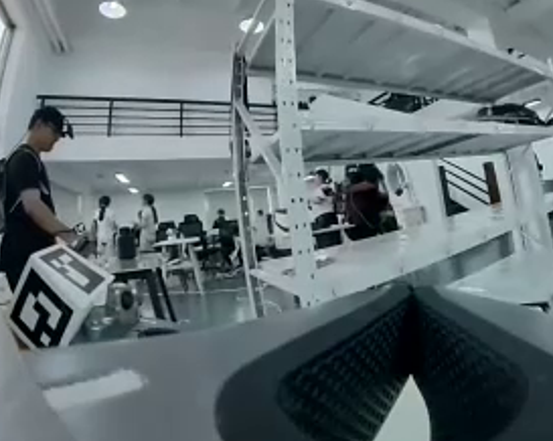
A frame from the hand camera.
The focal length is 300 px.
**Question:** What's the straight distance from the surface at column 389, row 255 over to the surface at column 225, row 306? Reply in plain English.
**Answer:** From the surface at column 389, row 255 to the surface at column 225, row 306 it is 334.8 cm.

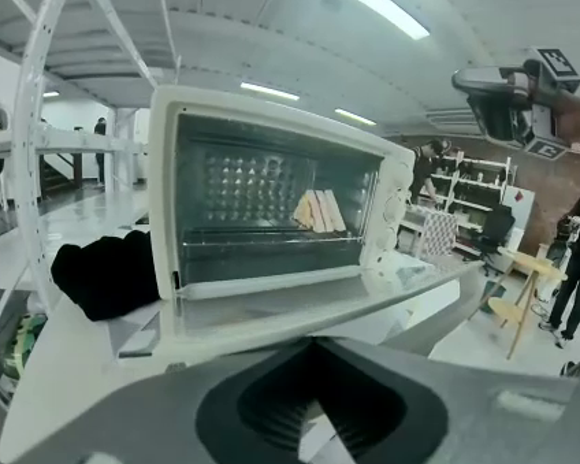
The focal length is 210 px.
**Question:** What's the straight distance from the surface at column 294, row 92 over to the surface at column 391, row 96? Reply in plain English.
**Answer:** From the surface at column 294, row 92 to the surface at column 391, row 96 it is 232.4 cm.

